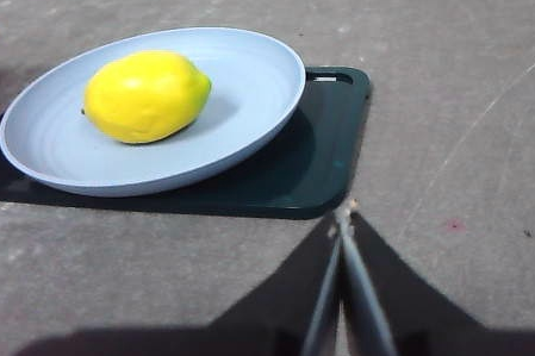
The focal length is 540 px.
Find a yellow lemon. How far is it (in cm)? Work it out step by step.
Pixel: (148, 97)
Edge pixels: (90, 120), (203, 73)
Apparent span = √((203 − 90)² + (120 − 73)²) = 122 px
True span ≈ 7.5 cm
Depth = focal length × true span / apparent span = 540 × 7.5 / 122 = 33.2 cm
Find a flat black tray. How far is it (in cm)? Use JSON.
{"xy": [321, 152], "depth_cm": 34.0}
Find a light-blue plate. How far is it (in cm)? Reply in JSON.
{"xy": [260, 94], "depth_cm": 38.7}
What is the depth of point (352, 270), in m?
0.107
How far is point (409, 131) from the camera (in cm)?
36.2
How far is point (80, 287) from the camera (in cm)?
27.1
